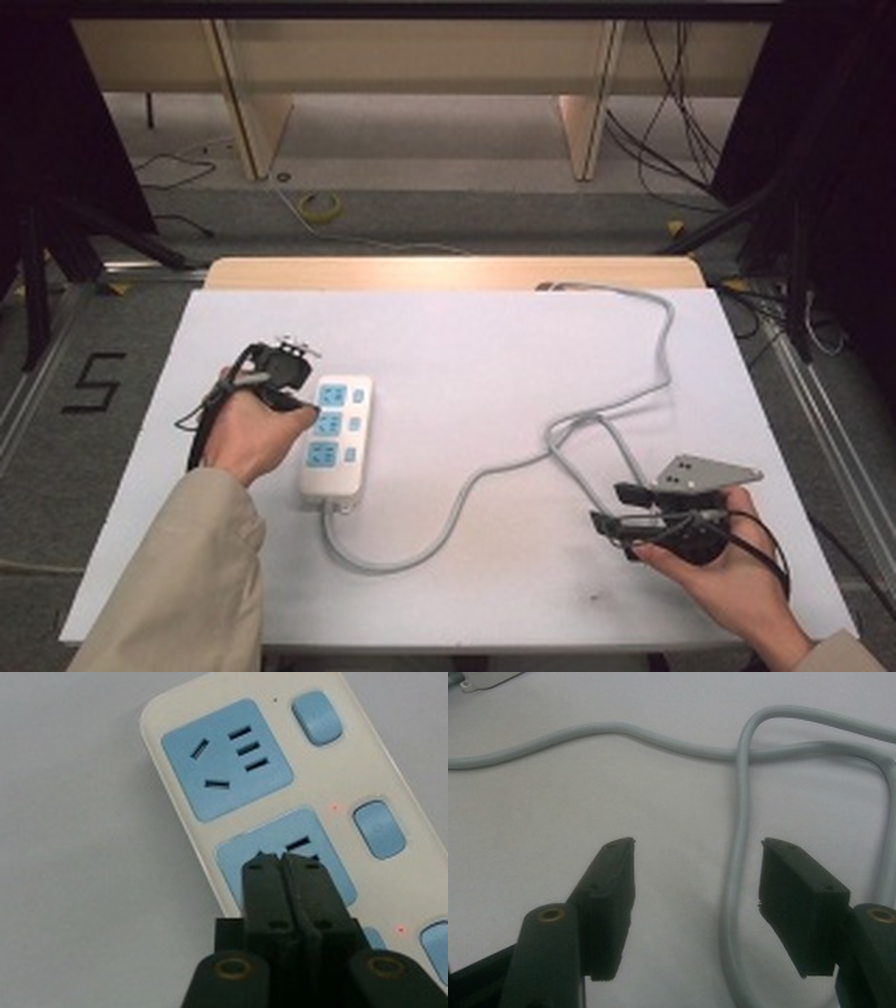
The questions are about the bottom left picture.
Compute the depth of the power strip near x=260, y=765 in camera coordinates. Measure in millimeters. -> 154mm.
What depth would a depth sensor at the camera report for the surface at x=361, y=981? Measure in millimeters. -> 68mm.
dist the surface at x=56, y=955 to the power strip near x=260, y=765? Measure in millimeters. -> 100mm.
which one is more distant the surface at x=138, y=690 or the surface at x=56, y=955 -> The surface at x=138, y=690.
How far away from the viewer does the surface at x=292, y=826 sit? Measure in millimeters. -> 146mm.
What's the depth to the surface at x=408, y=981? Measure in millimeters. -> 67mm.
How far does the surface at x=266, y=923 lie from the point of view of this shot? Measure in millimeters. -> 82mm.
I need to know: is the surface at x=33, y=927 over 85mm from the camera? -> Yes.
